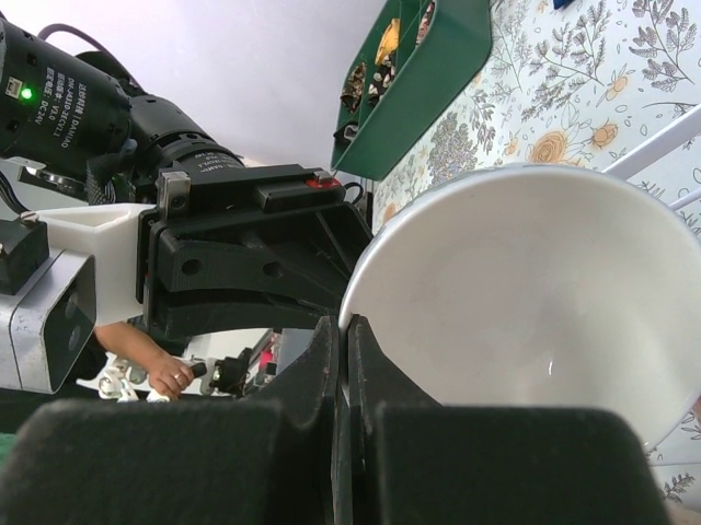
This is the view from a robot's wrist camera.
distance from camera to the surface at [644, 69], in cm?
29.2 centimetres.
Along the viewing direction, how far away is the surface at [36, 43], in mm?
181 millimetres.
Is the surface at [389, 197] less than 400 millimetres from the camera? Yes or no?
No.
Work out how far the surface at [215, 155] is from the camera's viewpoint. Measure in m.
0.221 metres.
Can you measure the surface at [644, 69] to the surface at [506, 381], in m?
0.259 metres.
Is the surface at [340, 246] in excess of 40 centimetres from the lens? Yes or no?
No.
